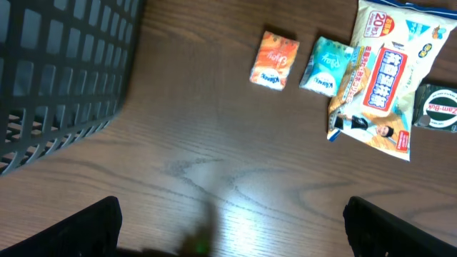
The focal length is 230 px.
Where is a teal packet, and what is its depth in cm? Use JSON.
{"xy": [332, 53], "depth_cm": 32.5}
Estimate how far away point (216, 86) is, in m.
0.37
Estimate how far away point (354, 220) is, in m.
0.08
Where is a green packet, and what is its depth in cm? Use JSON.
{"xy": [435, 103], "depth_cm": 33.6}
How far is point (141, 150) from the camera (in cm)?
39.1
